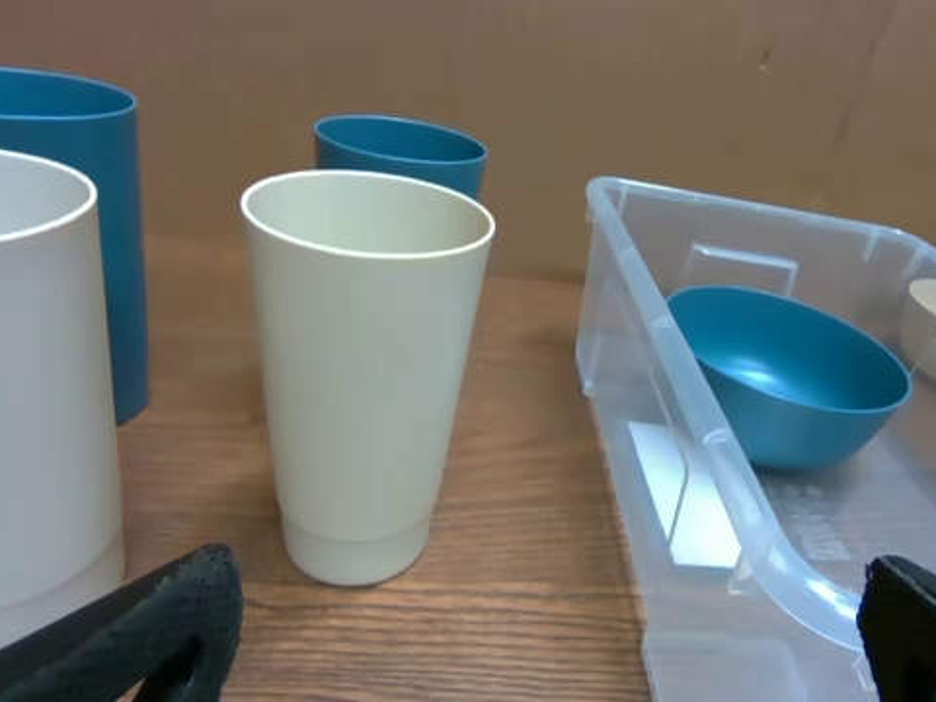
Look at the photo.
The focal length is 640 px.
The blue cup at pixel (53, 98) would end up on which side, right or left, if the picture were turned through 180°? Answer: Right
Would moving the blue cup leftward in the camera view bring it horizontally closer to the cream tumbler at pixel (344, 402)? Answer: No
Which is safer from a crop that removes the bottom part of the photo, the blue cup or the cream tumbler? Answer: The blue cup
